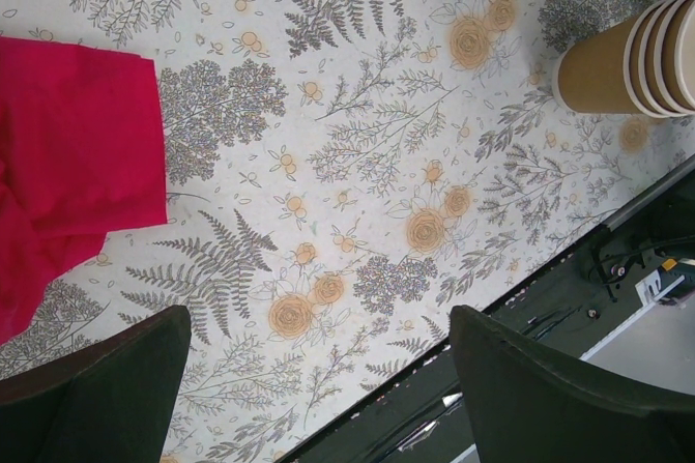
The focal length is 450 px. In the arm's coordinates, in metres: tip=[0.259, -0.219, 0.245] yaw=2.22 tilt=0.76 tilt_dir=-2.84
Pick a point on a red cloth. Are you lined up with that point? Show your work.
Red cloth: at (25, 135)
Where the gripper would land if lowered straight down: (239, 231)
Error right in the image ≈ -0.142 m
Error up in the image ≈ 0.071 m
Image right, in the arm's axes = (cos(yaw), sin(yaw)) = (cos(2.22), sin(2.22)) = (-0.605, 0.797)
Image up, in the arm's axes = (-sin(yaw), cos(yaw)) = (-0.797, -0.605)
Move = error right × image right + error up × image up = -0.142 × (-0.605, 0.797) + 0.071 × (-0.797, -0.605) = (0.029, -0.156) m
New position = tip + move = (0.259, -0.219) + (0.029, -0.156) = (0.288, -0.375) m
Distance to move = √(0.029² + (-0.156)²) = 0.159 m
Lined up (within 0.02 m)? 0.159 ≥ 0.02, so no
